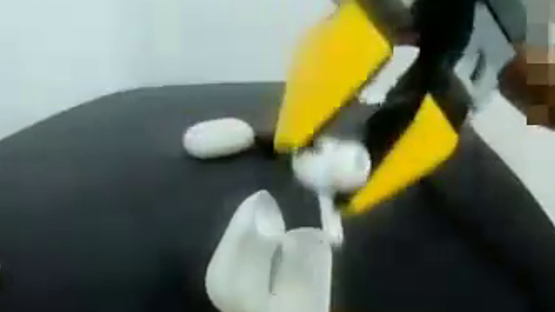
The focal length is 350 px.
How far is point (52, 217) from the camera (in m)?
0.211
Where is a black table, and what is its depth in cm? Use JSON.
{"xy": [54, 262], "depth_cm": 16.4}
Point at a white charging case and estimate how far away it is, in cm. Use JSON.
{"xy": [274, 281], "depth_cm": 11.0}
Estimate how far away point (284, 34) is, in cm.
65.1
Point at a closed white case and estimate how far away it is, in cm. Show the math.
Position in the image: (215, 137)
Edges: (182, 144), (254, 131)
Size in pixels = √((254 - 182)² + (144 - 131)²) = 73 px
Actual size ≈ 6.6 cm
Depth = focal length × actual size / size in pixels = 350 × 6.6 / 73 = 31.6 cm
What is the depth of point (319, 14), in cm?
62.7
